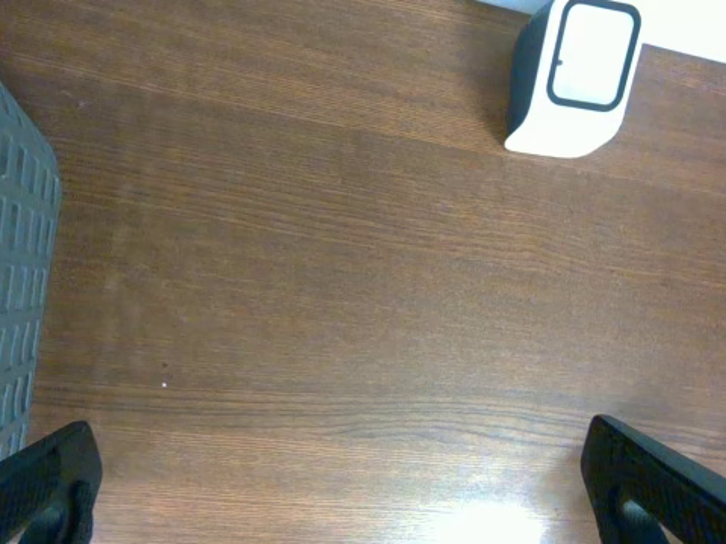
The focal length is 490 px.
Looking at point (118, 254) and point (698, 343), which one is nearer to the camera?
point (118, 254)

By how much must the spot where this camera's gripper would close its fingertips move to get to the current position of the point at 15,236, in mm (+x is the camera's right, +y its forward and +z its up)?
(-205, 191, 55)

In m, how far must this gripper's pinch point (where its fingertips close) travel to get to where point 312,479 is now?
0.364

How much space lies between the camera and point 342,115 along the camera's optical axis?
0.448 metres

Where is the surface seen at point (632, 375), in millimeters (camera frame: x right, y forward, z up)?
(271, 500, -104)

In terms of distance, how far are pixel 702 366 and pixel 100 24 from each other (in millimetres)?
664

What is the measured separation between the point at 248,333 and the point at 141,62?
0.821 ft

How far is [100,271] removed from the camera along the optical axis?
0.397m

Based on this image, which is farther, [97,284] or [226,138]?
[226,138]

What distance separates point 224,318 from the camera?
41.7cm

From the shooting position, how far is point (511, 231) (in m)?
0.479

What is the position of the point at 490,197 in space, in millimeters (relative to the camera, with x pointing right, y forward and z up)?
(122, 476, 72)

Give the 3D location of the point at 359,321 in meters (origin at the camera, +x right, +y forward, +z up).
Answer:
(-0.004, 0.442, -0.044)

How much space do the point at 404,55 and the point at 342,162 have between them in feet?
0.399

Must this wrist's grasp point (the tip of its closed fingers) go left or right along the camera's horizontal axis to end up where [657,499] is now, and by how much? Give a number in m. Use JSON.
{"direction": "right", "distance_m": 0.048}

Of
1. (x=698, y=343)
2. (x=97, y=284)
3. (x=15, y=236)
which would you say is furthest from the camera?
(x=698, y=343)

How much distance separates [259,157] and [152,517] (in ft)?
1.039

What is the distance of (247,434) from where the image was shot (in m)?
0.416

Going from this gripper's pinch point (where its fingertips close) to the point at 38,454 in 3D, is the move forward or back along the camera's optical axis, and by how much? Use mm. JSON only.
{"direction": "back", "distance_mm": 18}

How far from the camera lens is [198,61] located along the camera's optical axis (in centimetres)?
42.3

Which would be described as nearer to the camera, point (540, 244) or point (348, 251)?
point (348, 251)

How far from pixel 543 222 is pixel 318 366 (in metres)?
0.259

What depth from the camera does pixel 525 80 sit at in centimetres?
44.2

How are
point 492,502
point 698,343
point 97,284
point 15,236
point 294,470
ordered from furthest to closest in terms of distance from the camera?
point 698,343 > point 492,502 > point 294,470 > point 97,284 > point 15,236

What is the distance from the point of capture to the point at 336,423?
43.3cm

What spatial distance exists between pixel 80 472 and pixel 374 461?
0.380 meters

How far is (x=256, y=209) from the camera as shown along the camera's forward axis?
1.403ft
